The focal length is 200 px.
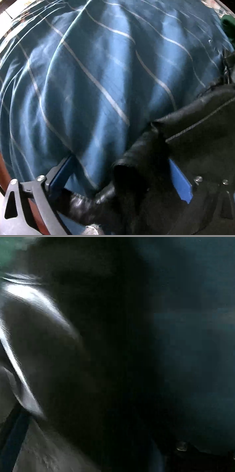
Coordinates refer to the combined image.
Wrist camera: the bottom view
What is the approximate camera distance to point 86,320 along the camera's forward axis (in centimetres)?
8.2

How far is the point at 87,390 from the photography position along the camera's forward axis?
0.089 metres

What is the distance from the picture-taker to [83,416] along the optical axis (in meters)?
0.089

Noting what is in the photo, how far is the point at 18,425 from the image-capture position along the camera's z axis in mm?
95

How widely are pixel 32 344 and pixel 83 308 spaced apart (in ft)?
0.091

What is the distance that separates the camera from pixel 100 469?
91 millimetres

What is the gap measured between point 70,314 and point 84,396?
0.037m

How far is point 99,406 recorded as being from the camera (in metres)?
0.091

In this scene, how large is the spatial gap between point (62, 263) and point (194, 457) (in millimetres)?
97

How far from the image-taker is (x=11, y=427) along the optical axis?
0.089 m

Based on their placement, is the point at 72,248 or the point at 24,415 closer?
the point at 72,248

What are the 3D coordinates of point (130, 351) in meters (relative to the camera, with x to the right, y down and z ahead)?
(0.007, -0.001, 0.099)

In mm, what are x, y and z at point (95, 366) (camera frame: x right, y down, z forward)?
(-9, 5, 87)

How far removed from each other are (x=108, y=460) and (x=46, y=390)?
0.153ft

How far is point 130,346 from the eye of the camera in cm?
9.8
